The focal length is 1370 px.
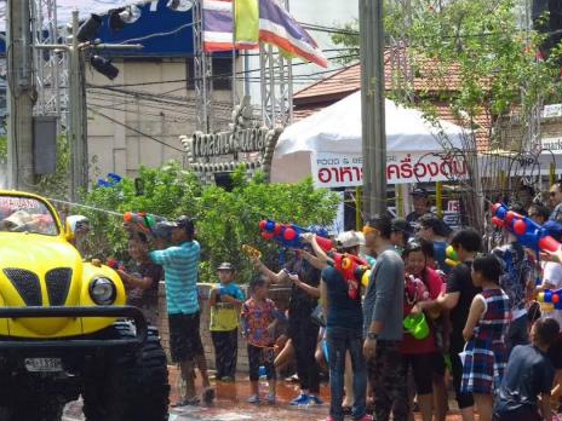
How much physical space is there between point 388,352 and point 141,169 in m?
9.59

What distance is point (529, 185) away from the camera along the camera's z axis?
16266mm

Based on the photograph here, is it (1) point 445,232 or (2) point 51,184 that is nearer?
(1) point 445,232

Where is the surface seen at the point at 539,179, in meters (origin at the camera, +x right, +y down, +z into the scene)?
(3.76, -0.45, 19.97)

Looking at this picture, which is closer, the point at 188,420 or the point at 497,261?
the point at 497,261

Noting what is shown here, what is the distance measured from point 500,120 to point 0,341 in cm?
764

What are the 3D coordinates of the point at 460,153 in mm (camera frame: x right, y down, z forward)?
(2093, -670, 15953)

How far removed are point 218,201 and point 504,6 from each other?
4.47m

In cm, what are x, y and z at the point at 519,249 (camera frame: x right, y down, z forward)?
(208, 34, 1200)

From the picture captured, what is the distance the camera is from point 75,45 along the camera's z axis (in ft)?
83.0

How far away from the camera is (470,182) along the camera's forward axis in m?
15.7

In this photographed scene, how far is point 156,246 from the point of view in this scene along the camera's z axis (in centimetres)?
1690

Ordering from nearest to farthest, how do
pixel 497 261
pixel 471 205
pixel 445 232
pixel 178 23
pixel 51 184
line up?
pixel 497 261
pixel 445 232
pixel 471 205
pixel 51 184
pixel 178 23

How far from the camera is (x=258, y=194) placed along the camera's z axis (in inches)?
707

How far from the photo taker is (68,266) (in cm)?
1071

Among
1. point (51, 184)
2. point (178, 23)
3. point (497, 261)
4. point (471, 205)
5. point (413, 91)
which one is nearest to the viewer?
point (497, 261)

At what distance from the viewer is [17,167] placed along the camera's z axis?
1981 cm

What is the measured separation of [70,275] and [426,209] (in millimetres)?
5957

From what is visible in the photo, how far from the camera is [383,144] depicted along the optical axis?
15.6 m

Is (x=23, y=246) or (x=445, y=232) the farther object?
(x=445, y=232)

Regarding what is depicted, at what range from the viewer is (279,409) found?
1385cm

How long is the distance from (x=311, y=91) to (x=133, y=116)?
17.1 meters

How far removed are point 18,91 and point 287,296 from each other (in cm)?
561
